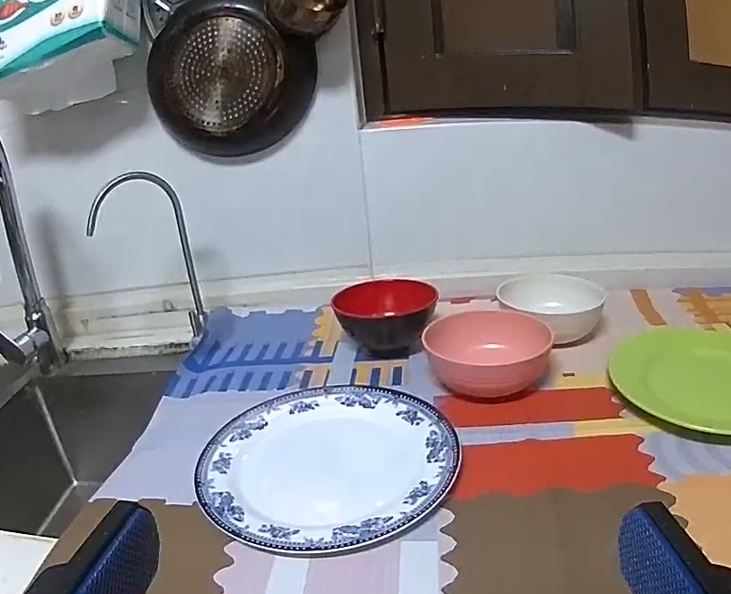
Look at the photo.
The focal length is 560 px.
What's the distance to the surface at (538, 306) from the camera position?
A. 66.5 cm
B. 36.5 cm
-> A. 66.5 cm
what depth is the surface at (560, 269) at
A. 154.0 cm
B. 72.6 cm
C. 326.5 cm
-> B. 72.6 cm
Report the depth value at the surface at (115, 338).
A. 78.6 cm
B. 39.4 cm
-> A. 78.6 cm
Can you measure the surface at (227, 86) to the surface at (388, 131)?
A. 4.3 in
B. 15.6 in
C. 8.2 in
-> C. 8.2 in
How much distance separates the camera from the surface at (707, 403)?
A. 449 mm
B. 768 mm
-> A. 449 mm
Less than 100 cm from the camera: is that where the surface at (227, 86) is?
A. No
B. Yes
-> B. Yes
